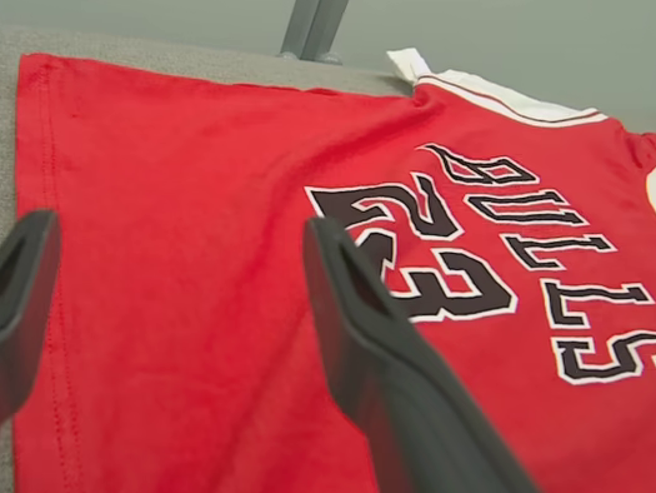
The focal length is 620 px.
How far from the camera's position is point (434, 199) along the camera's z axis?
32.5cm

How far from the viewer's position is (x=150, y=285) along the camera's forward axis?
221mm

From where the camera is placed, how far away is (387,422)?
0.082m

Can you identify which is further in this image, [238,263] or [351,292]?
[238,263]

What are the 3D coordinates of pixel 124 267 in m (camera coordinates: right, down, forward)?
(-0.075, 0.009, 0.223)

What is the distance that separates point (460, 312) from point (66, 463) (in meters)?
0.167

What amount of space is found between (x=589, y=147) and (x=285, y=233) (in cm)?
24.3

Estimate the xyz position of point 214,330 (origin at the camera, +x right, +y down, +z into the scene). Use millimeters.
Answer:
(-40, 31, 219)

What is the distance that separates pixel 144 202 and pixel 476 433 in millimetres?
204

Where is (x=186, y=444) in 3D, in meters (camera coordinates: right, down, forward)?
(-0.042, 0.060, 0.184)

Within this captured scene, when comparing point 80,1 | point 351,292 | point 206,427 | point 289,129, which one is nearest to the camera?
point 351,292

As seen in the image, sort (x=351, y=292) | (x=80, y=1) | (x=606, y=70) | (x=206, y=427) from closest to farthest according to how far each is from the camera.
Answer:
1. (x=351, y=292)
2. (x=206, y=427)
3. (x=80, y=1)
4. (x=606, y=70)

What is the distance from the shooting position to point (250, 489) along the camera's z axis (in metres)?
0.178

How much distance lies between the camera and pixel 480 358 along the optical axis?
255 mm

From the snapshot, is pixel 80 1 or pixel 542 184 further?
pixel 80 1

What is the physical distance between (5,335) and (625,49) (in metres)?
1.017

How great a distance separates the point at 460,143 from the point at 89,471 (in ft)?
0.926

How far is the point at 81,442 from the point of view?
0.169 meters

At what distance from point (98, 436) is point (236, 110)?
0.693 ft

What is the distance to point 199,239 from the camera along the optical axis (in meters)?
0.248

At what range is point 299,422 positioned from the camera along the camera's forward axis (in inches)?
8.02

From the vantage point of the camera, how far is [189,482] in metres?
0.175
